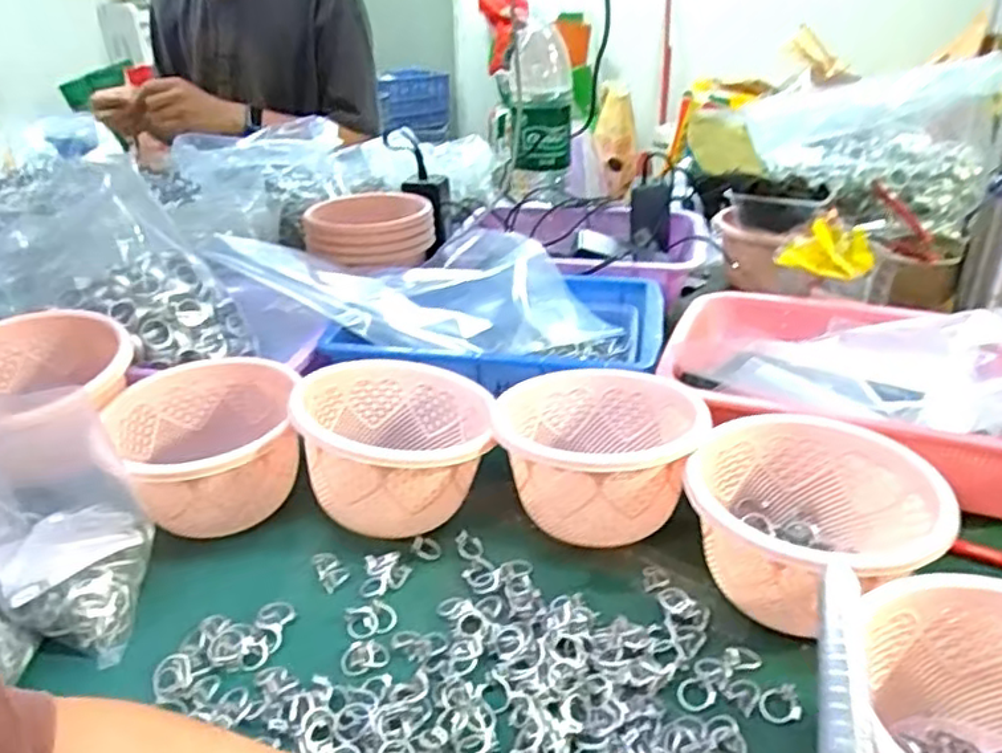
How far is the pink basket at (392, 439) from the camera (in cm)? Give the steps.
Edge pixels: (302, 444), (495, 444)
Actual size ≈ 14.4 cm
Apparent size = 495 - 302 = 193 px
Focal length ≈ 740 px
Depth = focal length × actual size / apparent size = 740 × 14.4 / 193 = 55.2 cm
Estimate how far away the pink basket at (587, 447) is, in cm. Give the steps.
Edge pixels: (492, 427), (712, 427)
Actual size ≈ 16.2 cm
Apparent size = 712 - 492 = 220 px
Depth = focal length × actual size / apparent size = 740 × 16.2 / 220 = 54.5 cm
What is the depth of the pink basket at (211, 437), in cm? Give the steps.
Edge pixels: (109, 440), (299, 441)
Actual size ≈ 14.6 cm
Apparent size = √((299 - 109)² + (441 - 440)²) = 190 px
Depth = focal length × actual size / apparent size = 740 × 14.6 / 190 = 56.9 cm
